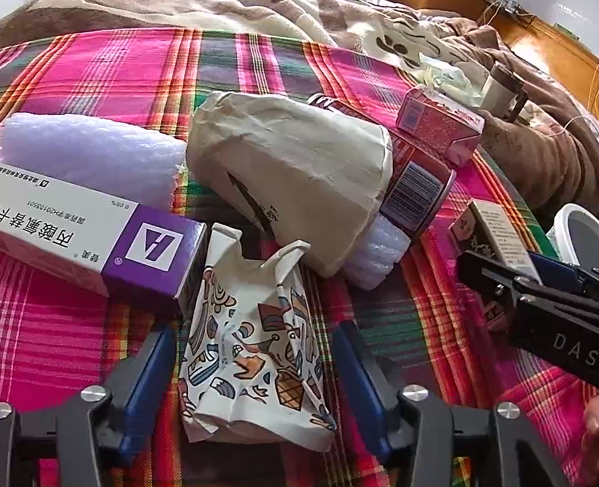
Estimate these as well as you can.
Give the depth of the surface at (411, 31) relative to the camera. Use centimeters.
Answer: approximately 70 cm
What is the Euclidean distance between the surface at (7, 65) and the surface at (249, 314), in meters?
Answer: approximately 0.34 m
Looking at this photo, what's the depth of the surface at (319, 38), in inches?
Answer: approximately 21 in
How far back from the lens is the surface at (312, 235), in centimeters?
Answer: approximately 13 cm
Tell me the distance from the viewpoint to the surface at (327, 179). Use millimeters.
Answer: approximately 125 mm
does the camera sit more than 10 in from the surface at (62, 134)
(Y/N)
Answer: N
